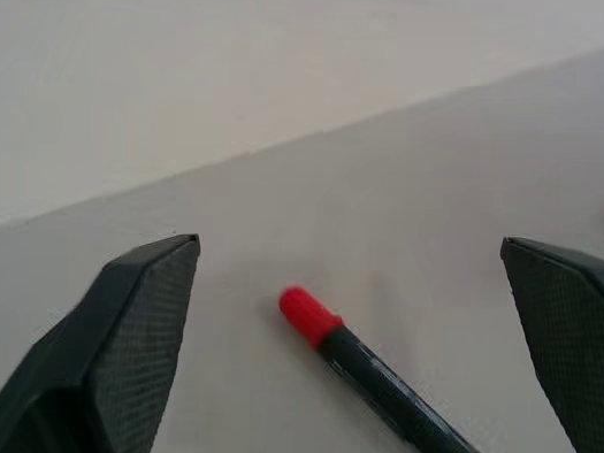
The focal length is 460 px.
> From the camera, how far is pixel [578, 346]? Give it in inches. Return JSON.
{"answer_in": 2.7}
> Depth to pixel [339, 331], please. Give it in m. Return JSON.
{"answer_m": 0.174}
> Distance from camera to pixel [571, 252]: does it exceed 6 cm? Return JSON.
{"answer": true}
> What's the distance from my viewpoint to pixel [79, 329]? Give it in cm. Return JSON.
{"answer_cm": 6.3}
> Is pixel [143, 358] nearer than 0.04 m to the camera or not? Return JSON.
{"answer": false}
